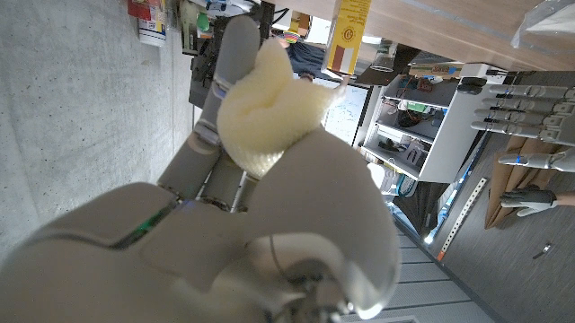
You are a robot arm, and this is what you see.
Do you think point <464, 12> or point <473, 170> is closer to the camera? Point <464, 12>.
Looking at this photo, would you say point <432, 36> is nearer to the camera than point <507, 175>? Yep.
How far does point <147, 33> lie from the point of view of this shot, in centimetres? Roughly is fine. 90 centimeters.
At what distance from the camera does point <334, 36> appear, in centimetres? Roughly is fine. 31 centimeters.
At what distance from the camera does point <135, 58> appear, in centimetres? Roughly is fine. 92 centimeters.
